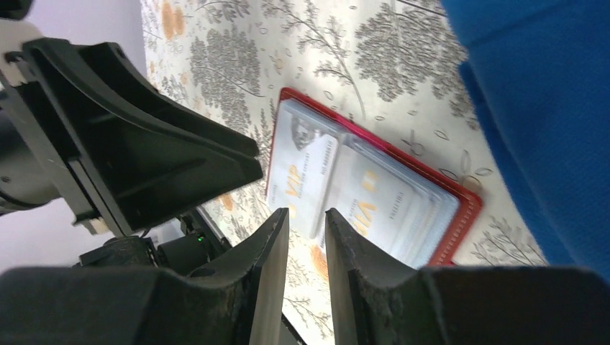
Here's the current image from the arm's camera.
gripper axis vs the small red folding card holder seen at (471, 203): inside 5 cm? No
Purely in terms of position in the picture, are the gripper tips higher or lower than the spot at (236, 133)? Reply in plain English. In the picture, the gripper tips appear lower than the spot at (236, 133).
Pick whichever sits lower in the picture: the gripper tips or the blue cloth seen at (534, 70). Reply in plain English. In the picture, the gripper tips appear lower than the blue cloth seen at (534, 70).
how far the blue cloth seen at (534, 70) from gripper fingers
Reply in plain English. The gap between the jaw tips and the blue cloth seen at (534, 70) is about 10 cm.
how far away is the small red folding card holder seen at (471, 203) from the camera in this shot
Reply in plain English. The estimated depth of the small red folding card holder seen at (471, 203) from the camera is 15 cm.
